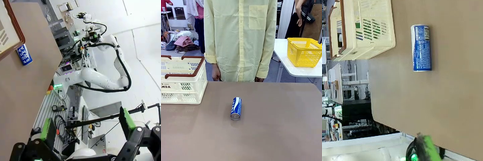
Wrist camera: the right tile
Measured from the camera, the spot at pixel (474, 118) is 49 centimeters away.
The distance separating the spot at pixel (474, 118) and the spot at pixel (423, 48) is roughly 24 centimeters.
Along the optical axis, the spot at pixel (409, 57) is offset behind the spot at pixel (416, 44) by 14 centimeters.
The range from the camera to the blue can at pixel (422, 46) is 62 centimeters.
